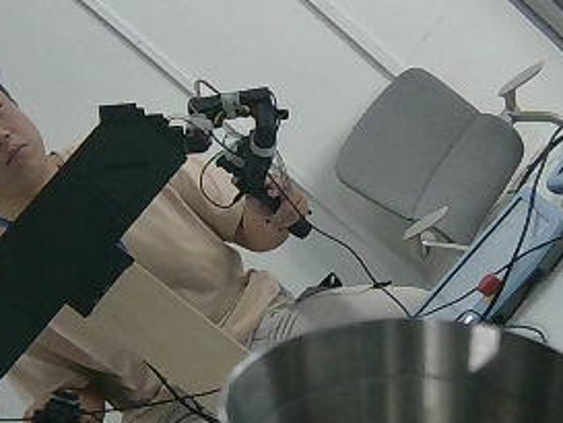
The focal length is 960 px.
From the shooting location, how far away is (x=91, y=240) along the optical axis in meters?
1.273

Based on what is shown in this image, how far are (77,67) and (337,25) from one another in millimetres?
728

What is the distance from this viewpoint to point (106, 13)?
2590mm

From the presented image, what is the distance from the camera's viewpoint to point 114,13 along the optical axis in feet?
8.530

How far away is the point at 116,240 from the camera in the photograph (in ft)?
4.193

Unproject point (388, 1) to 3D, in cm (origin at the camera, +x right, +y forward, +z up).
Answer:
(31.1, 277.4, 61.0)

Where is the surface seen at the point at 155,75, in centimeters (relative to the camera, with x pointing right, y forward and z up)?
(-33.8, 261.5, 36.7)

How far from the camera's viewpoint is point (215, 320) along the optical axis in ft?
5.792

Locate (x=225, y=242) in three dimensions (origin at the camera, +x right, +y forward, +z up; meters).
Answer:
(-0.106, 1.845, -0.059)

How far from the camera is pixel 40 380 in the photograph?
5.829 ft

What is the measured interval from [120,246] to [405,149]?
56.22 inches

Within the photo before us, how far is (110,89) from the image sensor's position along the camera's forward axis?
8.491ft

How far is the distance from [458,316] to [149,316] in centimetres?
40.8

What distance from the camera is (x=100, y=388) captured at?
1.808 meters

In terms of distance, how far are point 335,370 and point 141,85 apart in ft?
7.968

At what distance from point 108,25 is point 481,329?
246.5 centimetres

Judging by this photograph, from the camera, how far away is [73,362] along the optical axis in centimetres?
177.6

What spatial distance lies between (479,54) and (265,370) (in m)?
2.717
